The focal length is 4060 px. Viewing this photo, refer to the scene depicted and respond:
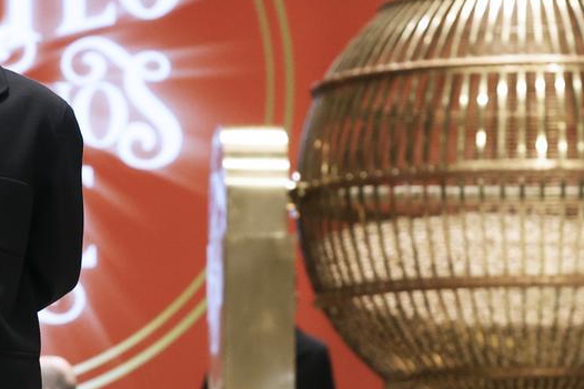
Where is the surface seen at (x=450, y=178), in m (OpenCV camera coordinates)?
(0.32, -0.03, 8.17)

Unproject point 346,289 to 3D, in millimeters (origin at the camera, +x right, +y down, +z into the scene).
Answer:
(114, 198, 8432)

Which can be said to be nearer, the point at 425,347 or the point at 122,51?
the point at 425,347

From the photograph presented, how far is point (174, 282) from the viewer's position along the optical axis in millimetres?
14238

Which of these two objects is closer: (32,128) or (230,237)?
(32,128)

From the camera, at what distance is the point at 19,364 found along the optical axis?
5.09 m

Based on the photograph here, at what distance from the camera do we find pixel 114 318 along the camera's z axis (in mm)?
14188

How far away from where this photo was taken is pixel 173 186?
14.3 meters

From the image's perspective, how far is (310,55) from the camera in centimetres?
1442

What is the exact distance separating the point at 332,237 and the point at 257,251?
0.42 meters

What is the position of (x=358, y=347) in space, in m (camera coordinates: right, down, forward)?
(0.14, 0.33, 8.63)

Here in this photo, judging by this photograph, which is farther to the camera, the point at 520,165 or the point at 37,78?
the point at 37,78

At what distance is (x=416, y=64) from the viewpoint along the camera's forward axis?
8448 mm

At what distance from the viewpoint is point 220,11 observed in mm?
14390

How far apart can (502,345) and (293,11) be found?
6303 mm

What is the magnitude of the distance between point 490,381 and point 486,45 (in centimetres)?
70

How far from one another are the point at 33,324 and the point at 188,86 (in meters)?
9.07

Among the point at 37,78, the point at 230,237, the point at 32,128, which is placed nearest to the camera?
the point at 32,128

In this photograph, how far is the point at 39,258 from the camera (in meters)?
5.34

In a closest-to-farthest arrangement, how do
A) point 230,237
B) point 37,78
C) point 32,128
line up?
point 32,128, point 230,237, point 37,78

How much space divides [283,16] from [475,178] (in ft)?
20.7

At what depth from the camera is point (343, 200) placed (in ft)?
27.5

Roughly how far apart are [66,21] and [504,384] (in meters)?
6.10
